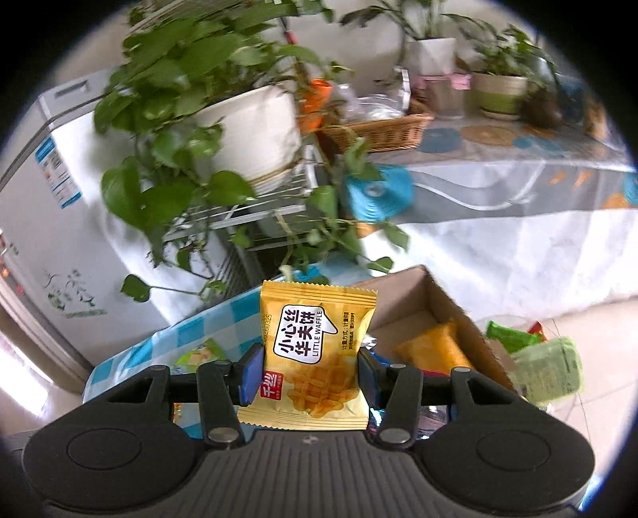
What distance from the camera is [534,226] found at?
0.408 metres

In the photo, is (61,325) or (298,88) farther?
(61,325)

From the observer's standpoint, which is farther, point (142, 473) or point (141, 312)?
point (141, 312)

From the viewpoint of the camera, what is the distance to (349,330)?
0.131m

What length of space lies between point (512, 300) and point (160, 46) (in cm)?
73.5

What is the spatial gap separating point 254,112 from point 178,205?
0.151 metres

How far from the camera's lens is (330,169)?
1.422ft

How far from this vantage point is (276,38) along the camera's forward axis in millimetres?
367

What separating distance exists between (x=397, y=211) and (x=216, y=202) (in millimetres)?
271

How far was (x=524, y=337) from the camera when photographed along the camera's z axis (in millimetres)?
415

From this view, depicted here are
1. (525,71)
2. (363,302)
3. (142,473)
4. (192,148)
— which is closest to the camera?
(142,473)

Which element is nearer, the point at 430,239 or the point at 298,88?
the point at 298,88

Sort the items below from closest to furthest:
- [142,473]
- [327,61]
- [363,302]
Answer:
[142,473] → [363,302] → [327,61]

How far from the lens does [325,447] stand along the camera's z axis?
5.2cm

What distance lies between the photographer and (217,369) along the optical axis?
89mm

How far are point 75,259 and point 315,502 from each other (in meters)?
0.561

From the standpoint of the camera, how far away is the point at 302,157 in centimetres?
39.9

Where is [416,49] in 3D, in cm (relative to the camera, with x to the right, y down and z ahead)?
(22.0, -45.7, 45.1)

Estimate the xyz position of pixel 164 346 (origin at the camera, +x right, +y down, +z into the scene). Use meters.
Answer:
(-0.255, 0.129, 0.466)

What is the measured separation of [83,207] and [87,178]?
0.142 ft

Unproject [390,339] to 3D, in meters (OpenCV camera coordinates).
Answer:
(0.095, 0.078, 0.333)

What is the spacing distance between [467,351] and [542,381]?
0.916 ft

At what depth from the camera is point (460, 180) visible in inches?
15.30
